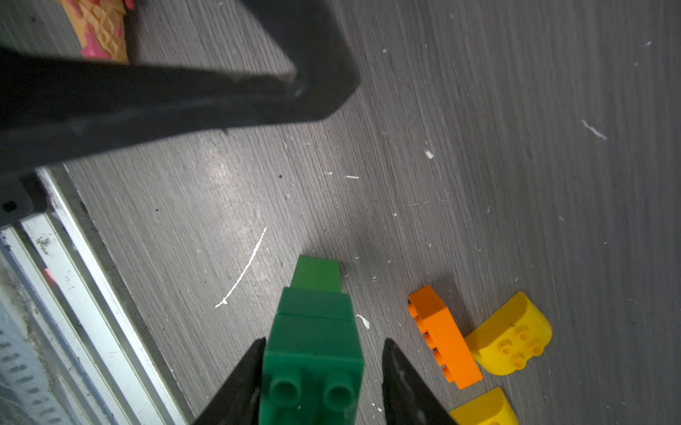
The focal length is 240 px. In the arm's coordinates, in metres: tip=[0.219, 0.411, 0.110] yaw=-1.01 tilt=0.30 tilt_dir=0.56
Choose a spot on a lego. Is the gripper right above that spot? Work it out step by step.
Lego: pixel (511, 337)
Where the gripper would land: (330, 350)
Gap right in the picture ≈ 0.137 m
Gap up in the picture ≈ -0.048 m, ignoring height (the point only appears above the landing spot because of the viewpoint)
Picture right, in the arm's axes = (cos(yaw), sin(yaw)) = (cos(-1.01), sin(-1.01)) = (0.532, -0.847)
Picture up, in the arm's axes = (-sin(yaw), cos(yaw)) = (0.847, 0.532)
Move = gap right × picture right + gap up × picture up = 0.137 × (0.532, -0.847) + (-0.048) × (0.847, 0.532) = (0.032, -0.142) m
Goal = tip + move = (0.219, 0.411) + (0.032, -0.142) = (0.251, 0.269) m
Length of the move = √(0.032² + (-0.142)²) = 0.146 m
Lined up (within 0.02 m)? 0.146 ≥ 0.02, so no
